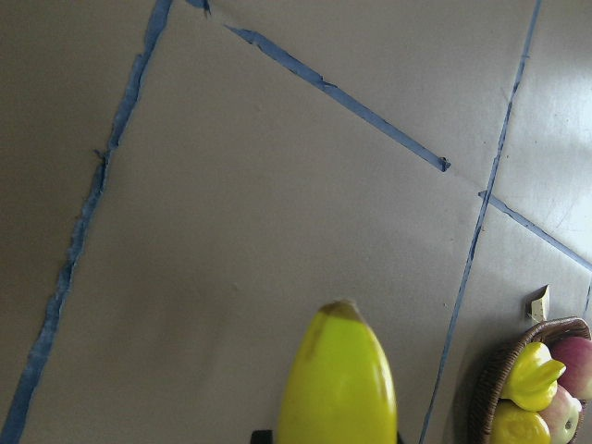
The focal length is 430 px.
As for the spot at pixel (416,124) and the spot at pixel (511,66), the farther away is the spot at pixel (511,66).
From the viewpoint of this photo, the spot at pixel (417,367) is forty-five centimetres away.
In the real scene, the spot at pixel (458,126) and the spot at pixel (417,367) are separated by twenty-five centimetres, point to point.
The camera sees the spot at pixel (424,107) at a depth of forty-one centimetres.
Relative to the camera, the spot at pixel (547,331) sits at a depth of fifty-five centimetres.
